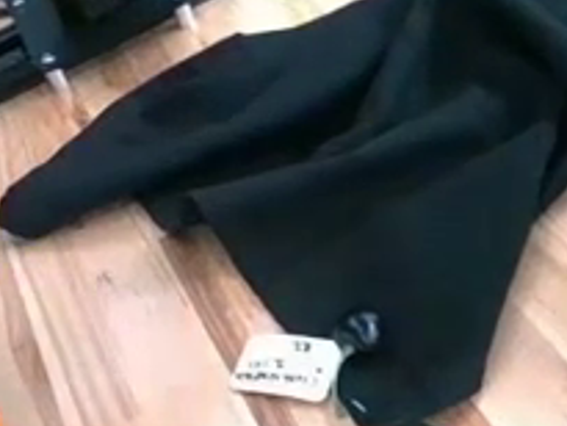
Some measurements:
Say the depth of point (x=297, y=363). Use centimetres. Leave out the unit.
44.2
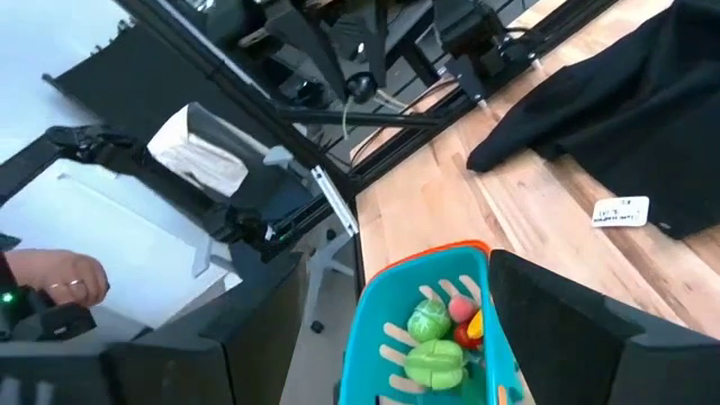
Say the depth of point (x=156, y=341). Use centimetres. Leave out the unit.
5.7
